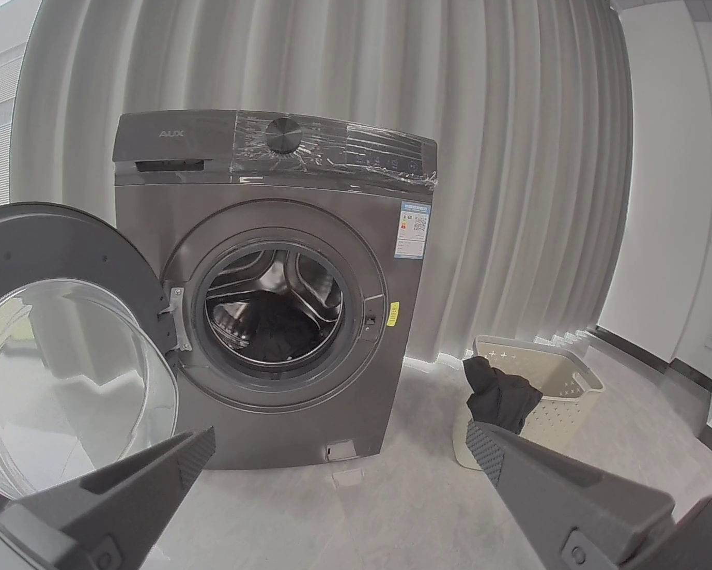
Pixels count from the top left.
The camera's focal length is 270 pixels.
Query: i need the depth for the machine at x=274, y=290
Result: approximately 76 centimeters
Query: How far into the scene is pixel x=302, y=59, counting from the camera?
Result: approximately 73 centimeters
